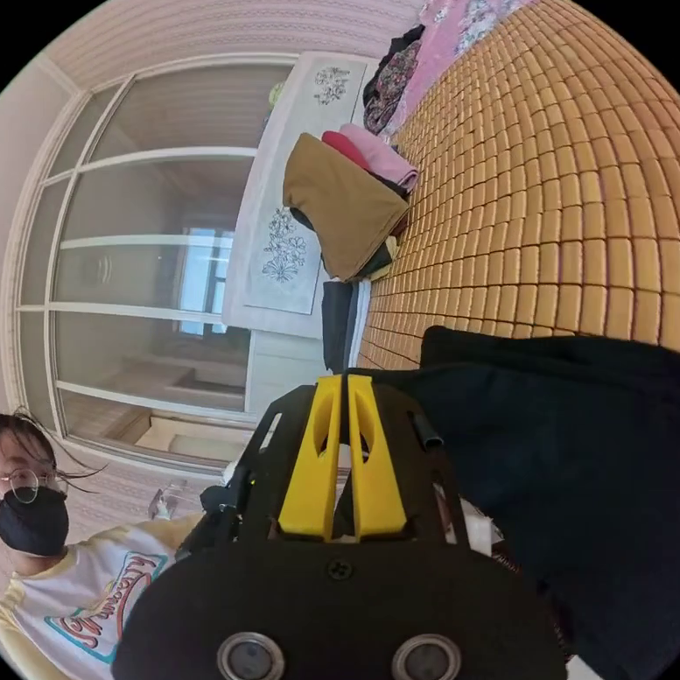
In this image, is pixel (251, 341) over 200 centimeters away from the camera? No
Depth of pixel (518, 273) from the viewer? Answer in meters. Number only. 0.213
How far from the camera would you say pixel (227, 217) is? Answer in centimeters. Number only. 113.2
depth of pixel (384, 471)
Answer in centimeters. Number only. 6.6
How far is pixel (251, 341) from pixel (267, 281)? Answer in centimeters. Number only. 33.0
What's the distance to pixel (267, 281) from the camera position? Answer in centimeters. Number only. 110.4
